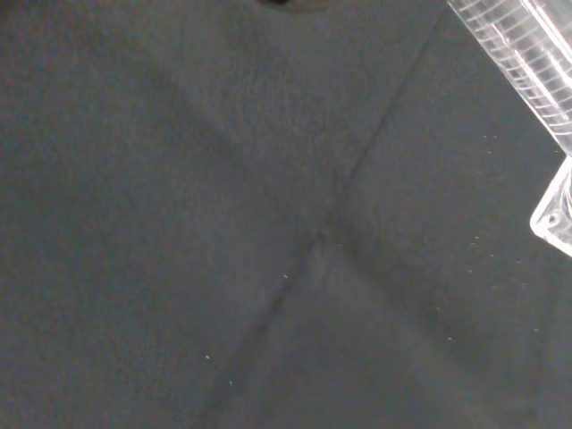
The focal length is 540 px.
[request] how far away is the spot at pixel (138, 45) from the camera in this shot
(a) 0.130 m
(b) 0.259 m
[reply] b
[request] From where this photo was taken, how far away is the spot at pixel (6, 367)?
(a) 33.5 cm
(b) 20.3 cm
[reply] b
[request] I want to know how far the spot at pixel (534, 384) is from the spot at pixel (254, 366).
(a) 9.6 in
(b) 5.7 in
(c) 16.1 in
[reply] a
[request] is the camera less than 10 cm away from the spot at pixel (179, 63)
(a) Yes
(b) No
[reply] b
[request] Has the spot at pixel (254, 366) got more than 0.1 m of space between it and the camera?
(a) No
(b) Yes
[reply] b
